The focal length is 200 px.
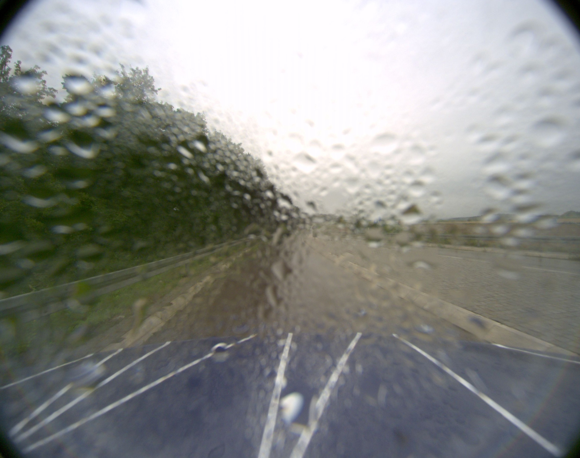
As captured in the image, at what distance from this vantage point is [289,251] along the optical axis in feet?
47.7

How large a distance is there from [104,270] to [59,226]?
1.95 m

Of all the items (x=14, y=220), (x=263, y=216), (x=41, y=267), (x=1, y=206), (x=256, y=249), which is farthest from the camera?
(x=263, y=216)

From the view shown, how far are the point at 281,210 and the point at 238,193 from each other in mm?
34915

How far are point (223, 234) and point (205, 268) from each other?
10337 mm

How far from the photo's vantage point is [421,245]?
49.6 ft

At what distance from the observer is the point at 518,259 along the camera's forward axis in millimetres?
9298

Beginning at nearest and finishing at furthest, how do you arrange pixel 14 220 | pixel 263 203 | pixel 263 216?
pixel 14 220 → pixel 263 203 → pixel 263 216

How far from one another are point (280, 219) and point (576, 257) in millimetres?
52063

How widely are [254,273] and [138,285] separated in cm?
417

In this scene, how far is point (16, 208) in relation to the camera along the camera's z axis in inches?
238

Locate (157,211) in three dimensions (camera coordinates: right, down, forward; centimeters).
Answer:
(-794, -119, 1209)

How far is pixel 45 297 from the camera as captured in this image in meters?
5.59

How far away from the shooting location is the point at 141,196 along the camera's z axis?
10.4 metres

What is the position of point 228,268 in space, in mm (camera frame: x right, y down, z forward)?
(-2656, 1549, 8581)

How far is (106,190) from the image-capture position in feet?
38.0

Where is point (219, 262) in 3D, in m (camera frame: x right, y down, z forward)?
(-3.36, 1.47, 9.54)

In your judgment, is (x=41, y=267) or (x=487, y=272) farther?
(x=41, y=267)

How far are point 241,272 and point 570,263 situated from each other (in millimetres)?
12628

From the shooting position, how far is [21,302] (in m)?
5.45

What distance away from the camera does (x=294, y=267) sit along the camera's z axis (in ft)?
28.0

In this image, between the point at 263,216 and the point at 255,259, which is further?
the point at 263,216

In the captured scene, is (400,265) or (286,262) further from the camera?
(286,262)
